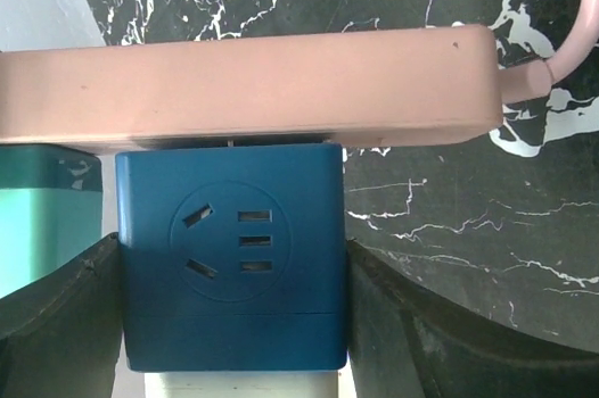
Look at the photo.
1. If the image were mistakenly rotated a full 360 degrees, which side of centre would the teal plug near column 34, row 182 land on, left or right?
Left
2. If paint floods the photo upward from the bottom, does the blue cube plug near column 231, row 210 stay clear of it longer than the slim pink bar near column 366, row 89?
No
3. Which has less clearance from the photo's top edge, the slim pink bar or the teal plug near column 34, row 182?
The slim pink bar
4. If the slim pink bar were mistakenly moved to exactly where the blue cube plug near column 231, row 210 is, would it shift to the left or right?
Left
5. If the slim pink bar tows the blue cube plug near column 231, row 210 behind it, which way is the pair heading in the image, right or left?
Right
